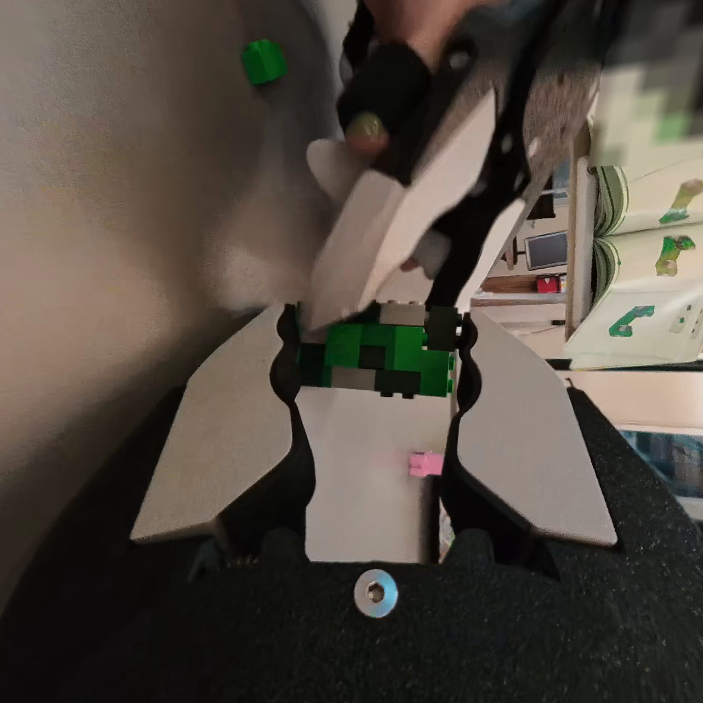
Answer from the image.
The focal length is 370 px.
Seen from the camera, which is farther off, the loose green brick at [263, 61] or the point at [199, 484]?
loose green brick at [263, 61]
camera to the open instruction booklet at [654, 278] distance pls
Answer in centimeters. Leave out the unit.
40.4
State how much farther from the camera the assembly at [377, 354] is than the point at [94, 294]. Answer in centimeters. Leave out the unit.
4.4
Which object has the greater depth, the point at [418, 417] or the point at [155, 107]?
point at [418, 417]
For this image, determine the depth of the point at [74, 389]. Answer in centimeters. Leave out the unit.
8.9
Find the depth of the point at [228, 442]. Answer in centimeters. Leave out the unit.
7.8
